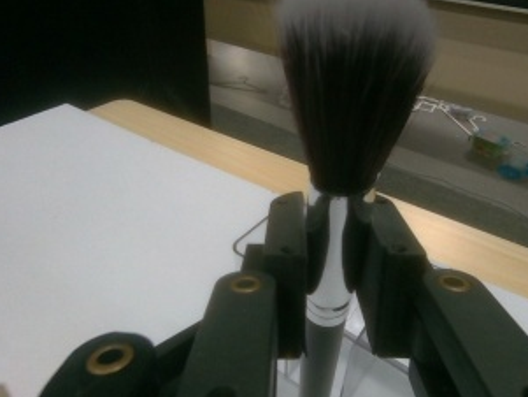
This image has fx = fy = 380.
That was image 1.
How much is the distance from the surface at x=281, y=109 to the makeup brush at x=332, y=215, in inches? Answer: 84.0 inches
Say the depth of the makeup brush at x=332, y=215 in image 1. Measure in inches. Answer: 3.4 inches
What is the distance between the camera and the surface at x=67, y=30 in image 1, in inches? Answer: 44.9 inches
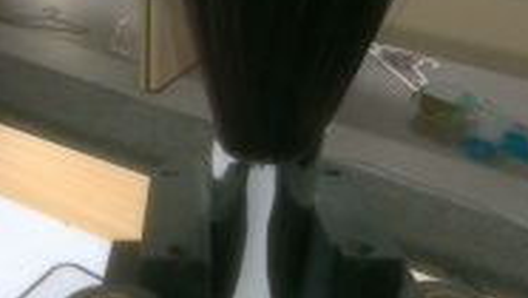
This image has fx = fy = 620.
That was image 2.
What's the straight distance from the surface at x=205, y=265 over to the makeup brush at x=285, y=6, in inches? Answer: 1.3 inches
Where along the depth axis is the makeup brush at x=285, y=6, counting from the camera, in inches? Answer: 2.9 inches
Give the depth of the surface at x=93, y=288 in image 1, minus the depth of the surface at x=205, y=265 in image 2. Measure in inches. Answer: 10.0 inches
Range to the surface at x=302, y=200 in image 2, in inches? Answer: 3.4 inches
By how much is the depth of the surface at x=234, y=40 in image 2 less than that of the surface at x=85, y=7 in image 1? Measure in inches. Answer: 43.3 inches
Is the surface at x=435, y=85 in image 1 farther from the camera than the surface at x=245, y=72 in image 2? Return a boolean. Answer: true
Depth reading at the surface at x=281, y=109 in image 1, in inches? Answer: 84.9 inches
